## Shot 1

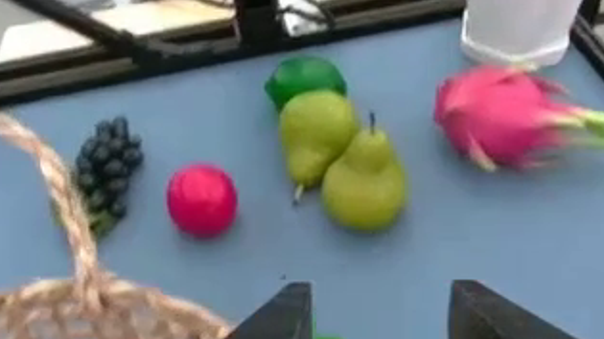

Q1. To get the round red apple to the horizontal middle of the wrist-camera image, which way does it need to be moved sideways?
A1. right

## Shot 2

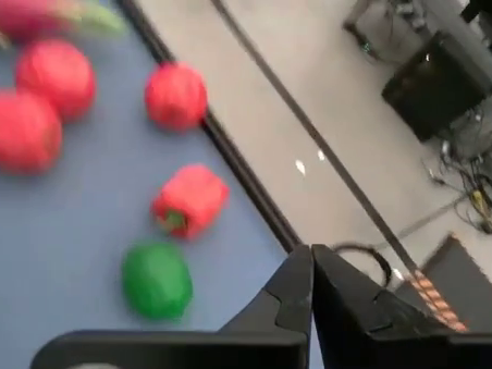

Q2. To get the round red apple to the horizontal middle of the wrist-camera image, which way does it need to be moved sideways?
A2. right

